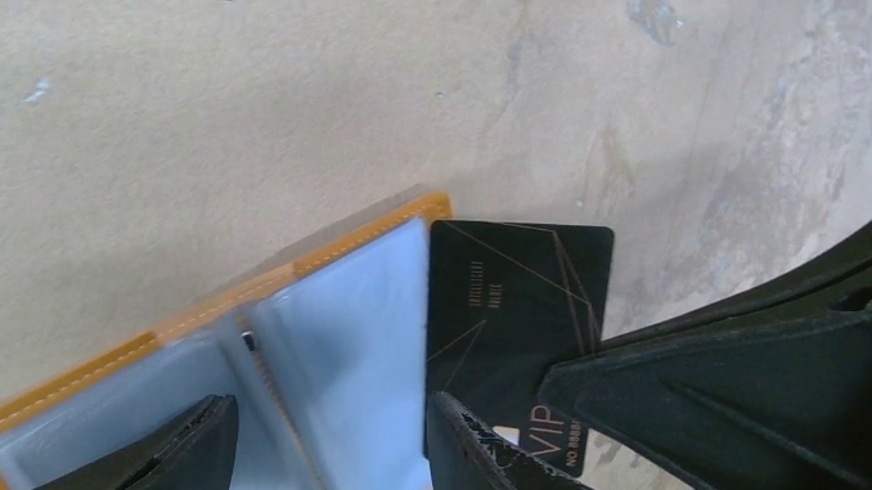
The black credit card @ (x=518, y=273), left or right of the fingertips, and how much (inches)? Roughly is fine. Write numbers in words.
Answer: Two inches to the right.
